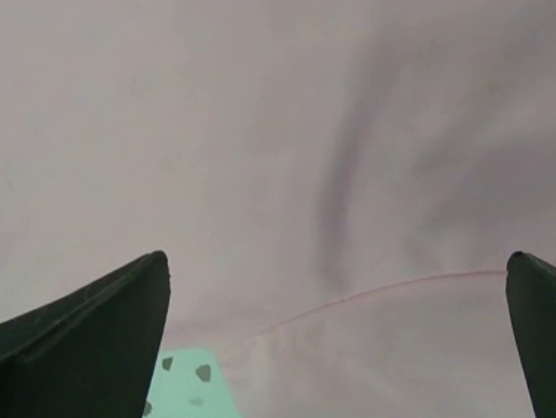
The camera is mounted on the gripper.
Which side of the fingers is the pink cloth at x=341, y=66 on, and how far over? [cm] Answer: Right by 0.1 cm
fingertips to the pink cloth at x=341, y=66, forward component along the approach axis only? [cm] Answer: 9.5 cm
